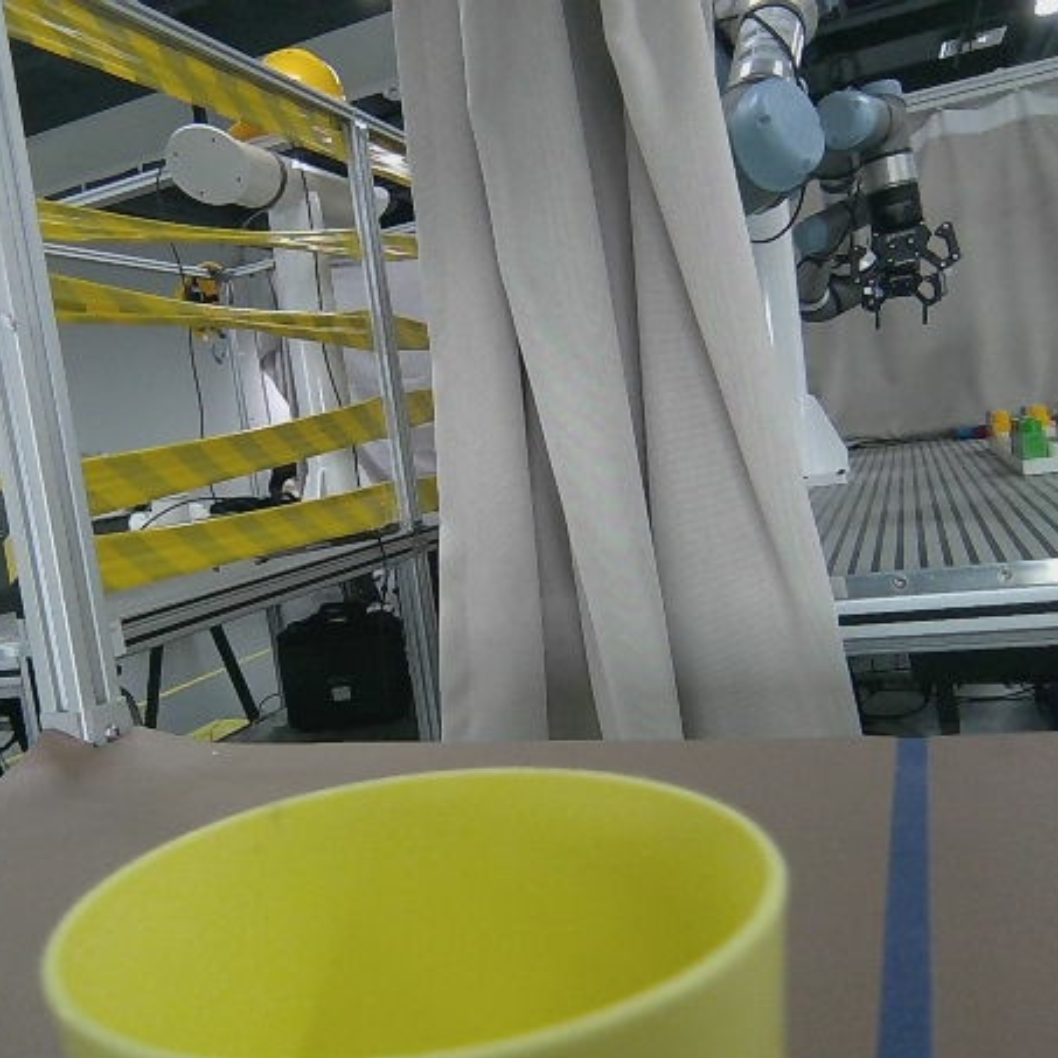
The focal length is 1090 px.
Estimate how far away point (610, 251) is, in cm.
97.2
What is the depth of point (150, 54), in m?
1.824
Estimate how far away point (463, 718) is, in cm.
102.0
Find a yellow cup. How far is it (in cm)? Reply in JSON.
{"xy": [517, 944], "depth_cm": 14.7}
